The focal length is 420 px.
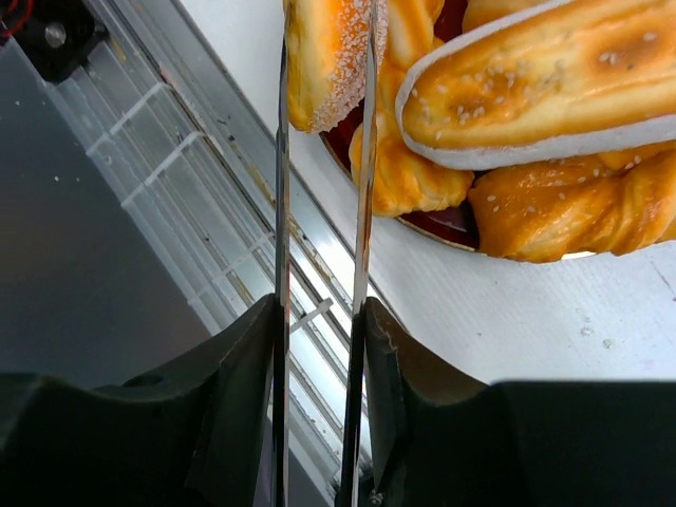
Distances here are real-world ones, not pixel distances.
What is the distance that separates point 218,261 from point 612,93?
27.8 cm

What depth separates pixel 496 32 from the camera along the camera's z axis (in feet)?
0.621

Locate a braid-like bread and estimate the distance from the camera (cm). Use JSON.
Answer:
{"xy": [570, 211], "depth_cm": 21.5}

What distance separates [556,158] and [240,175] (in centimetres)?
22.3

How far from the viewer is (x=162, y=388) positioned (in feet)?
0.223

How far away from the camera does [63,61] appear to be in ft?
1.101

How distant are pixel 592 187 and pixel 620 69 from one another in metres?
0.062

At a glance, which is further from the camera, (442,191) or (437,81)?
(442,191)

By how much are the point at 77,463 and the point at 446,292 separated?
10.84 inches

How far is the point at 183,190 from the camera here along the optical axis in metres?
0.336

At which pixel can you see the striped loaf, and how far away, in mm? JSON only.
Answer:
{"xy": [549, 74], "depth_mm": 183}

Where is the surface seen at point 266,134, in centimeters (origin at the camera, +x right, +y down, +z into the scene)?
(-5.5, -9.6, 31.6)

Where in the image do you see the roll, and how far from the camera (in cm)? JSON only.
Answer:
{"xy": [322, 54], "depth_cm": 17.6}

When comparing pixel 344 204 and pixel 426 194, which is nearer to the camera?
pixel 426 194

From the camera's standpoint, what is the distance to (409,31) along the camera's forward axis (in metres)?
0.241

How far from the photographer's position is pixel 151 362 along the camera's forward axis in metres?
0.360

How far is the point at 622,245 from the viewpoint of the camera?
0.686 feet

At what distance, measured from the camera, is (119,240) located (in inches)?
13.82

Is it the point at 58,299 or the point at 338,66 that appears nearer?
the point at 338,66

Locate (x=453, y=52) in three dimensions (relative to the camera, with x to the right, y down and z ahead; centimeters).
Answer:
(5.6, -10.0, 19.9)
